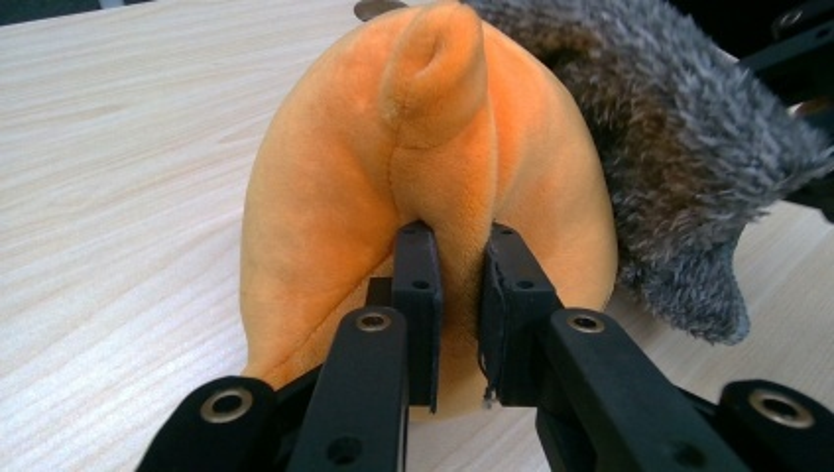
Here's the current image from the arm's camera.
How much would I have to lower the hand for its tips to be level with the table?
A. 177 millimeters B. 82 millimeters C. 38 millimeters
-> B
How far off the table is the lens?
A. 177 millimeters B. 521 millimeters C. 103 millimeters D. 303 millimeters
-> A
